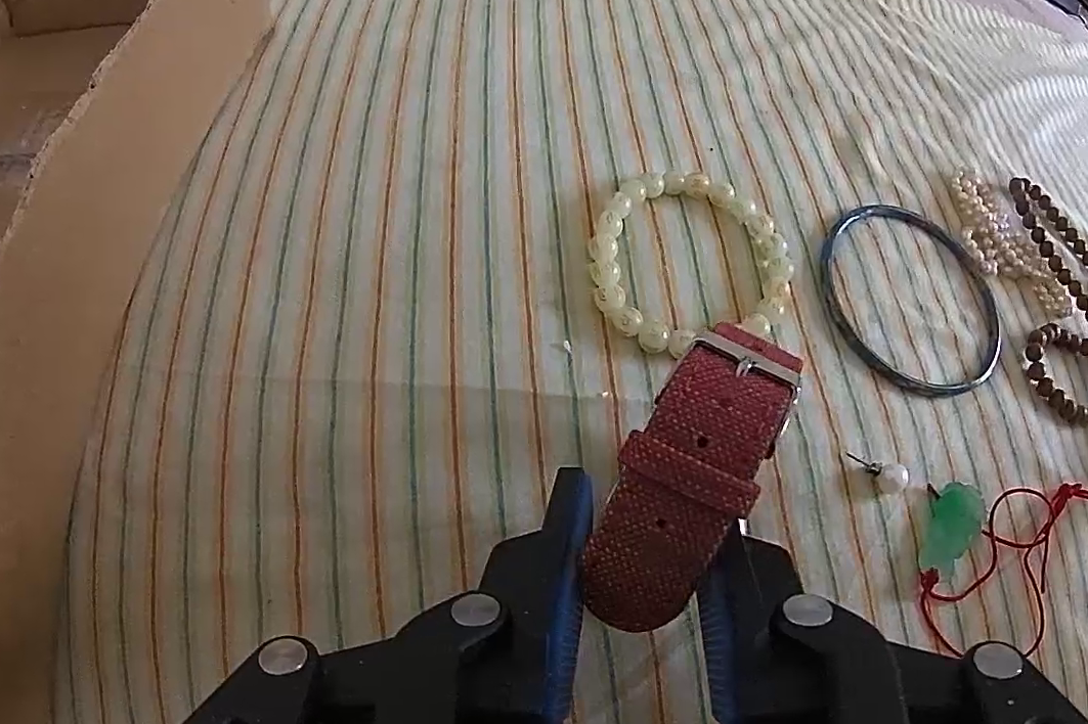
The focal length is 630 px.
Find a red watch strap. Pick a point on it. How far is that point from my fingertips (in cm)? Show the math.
Where the fingertips would meet: pixel (635, 494), depth ≈ 13.1 cm
Red watch strap: pixel (687, 467), depth ≈ 9.3 cm
Ahead = object depth - fingertip depth = 9.3 - 13.1 = -3.8 cm
Right of the fingertips ≈ 0.8 cm
Down from the fingertips ≈ -1.4 cm
Straight-line distance = √(ahead² + right² + down²) = √((-3.8)² + 0.8² + (-1.4)²) = 4.1 cm
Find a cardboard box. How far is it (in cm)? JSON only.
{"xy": [141, 29], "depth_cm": 10.1}
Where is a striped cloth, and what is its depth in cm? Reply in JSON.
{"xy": [363, 361], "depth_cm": 14.1}
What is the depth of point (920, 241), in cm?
20.3
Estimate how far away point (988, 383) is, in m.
0.180
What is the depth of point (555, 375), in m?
0.150
